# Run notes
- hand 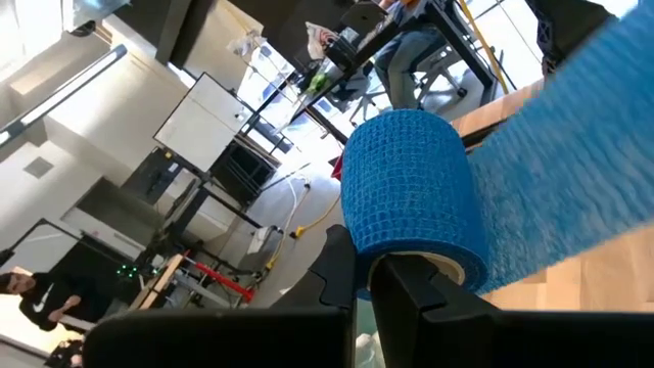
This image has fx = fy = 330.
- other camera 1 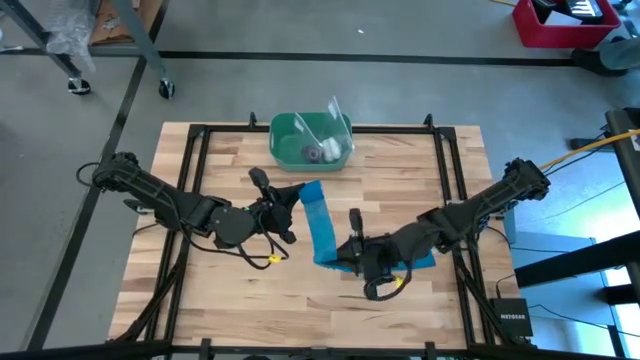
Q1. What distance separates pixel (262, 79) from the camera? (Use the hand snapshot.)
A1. The camera is separated from pixel (262, 79) by 3.89 m.

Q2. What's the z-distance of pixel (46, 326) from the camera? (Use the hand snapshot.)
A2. The picture puts pixel (46, 326) at a depth of 2.92 m.

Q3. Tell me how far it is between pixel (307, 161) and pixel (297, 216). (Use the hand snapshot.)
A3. distance from pixel (307, 161) to pixel (297, 216) is roughly 0.96 m

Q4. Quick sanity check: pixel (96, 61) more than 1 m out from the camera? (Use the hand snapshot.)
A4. yes

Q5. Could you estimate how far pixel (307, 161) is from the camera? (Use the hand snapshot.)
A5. Pixel (307, 161) has a depth from the camera of 4.18 m.

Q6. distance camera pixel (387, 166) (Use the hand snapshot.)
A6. The estimated depth of pixel (387, 166) from the camera is 0.10 m.

